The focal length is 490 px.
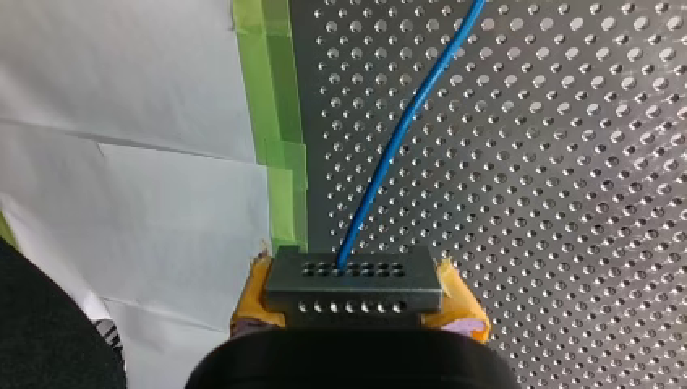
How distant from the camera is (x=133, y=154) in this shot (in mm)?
510

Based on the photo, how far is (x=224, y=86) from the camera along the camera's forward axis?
1.446ft

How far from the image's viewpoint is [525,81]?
367 millimetres

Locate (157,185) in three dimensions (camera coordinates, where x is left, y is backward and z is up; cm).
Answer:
(20.1, -52.3, 2.4)

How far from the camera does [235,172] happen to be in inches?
18.99

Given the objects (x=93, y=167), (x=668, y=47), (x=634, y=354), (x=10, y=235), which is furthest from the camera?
(x=10, y=235)

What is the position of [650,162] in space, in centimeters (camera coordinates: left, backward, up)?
(-23.0, -36.9, 3.4)

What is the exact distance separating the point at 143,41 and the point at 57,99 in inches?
5.54

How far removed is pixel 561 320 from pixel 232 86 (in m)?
0.369

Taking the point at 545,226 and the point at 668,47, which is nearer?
the point at 668,47

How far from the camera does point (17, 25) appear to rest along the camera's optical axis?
47.7 centimetres

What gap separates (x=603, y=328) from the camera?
44.9cm

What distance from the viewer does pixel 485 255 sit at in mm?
445

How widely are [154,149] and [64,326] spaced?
320 mm

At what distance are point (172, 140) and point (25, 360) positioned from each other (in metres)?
0.354

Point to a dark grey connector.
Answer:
(352, 271)

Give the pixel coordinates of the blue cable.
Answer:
(399,133)

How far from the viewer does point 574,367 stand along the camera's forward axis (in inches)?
18.67

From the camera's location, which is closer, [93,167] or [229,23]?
[229,23]
